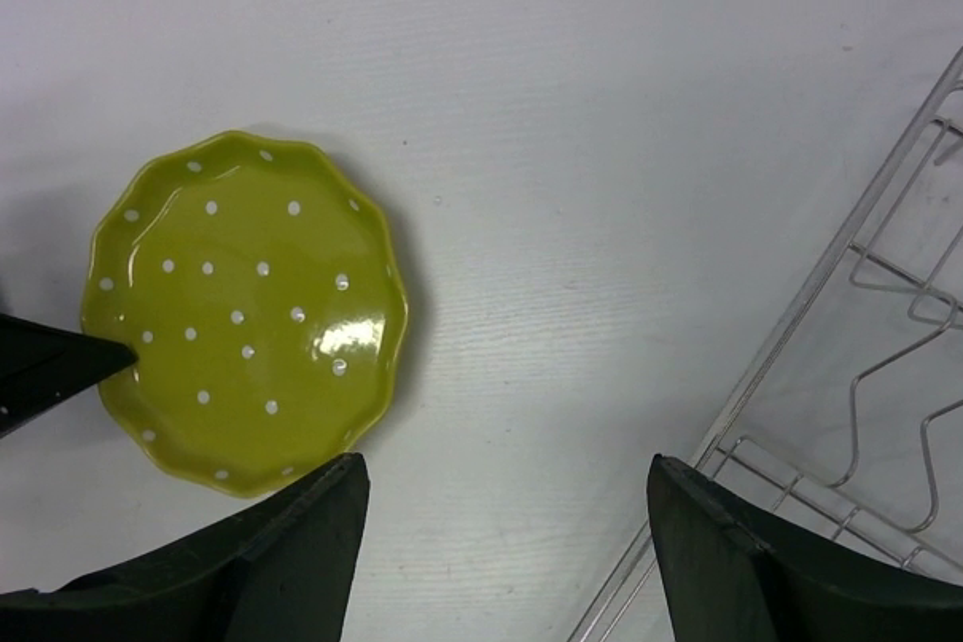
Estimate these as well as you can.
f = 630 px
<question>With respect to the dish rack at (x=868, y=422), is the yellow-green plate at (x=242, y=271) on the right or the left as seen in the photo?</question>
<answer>left</answer>
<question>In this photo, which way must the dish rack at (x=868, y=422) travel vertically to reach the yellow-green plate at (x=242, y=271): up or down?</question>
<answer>up</answer>
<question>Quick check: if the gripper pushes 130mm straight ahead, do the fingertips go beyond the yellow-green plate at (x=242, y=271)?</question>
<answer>nope</answer>
